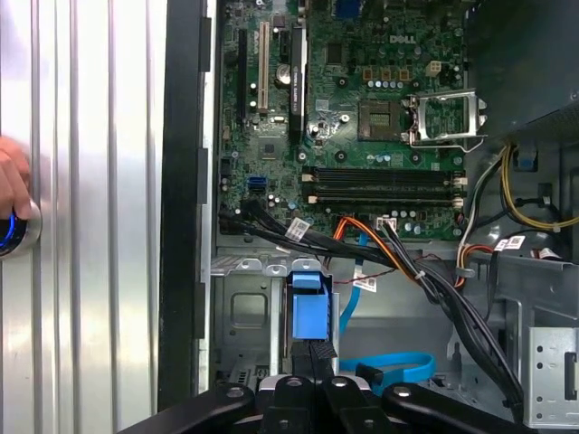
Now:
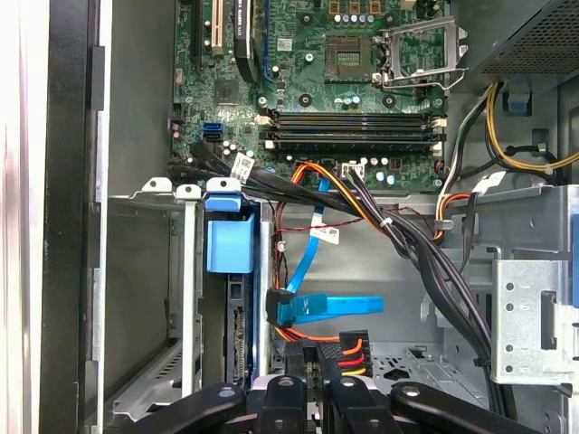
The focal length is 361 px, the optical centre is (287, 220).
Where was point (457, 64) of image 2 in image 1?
[477, 131]
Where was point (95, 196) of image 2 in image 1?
[200, 278]
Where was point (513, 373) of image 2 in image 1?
[542, 419]
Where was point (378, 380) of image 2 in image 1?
hidden
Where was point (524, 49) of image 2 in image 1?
[538, 128]
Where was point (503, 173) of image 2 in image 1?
[523, 237]
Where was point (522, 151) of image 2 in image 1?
[529, 203]
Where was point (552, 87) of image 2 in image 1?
[555, 148]
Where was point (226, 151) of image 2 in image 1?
[271, 203]
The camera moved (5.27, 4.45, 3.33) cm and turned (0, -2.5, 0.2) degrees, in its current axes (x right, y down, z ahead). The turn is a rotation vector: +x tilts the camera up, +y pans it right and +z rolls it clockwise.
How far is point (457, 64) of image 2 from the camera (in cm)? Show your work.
In image 1: (477, 131)
Lens distortion: small
Corrected for the turn = (477, 131) rotated by (0, 2.5, -0.2) degrees = (497, 128)
Parallax in y = 128 - 64 = 64 px
Pixels from centre = 128 - 220 = -92 px
Depth = (focal length × move down - pixels from centre × move ahead) / parallax = (361 × 4.45 - (-92) × 3.33) / 64 = (1606.45 - (-306.36)) / 64 = 1912.81 / 64 = 29.9 cm
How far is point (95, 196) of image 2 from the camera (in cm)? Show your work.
In image 1: (200, 278)
Lens distortion: small
Corrected for the turn = (200, 278) rotated by (0, 2.5, -0.2) degrees = (217, 278)
Parallax in x = 217 - 95 = 122 px
Pixels from centre = 217 - 287 = -70 px
Depth = (focal length × move right - pixels from centre × move ahead) / parallax = (361 × 5.27 - (-70) × 3.33) / 122 = (1902.47 - (-233.1)) / 122 = 2135.57 / 122 = 17.5 cm
